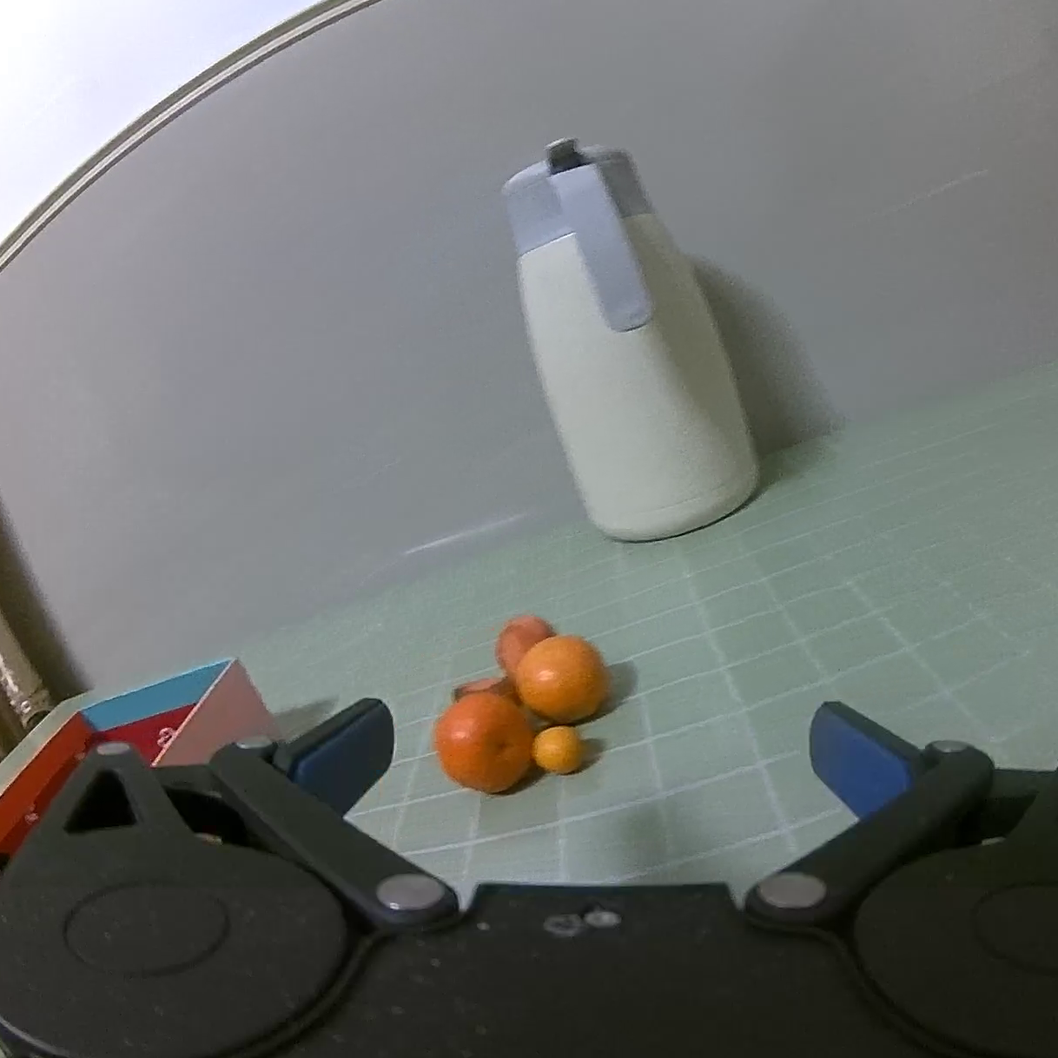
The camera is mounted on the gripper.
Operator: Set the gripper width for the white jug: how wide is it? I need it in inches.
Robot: That'd be about 4.7 inches.
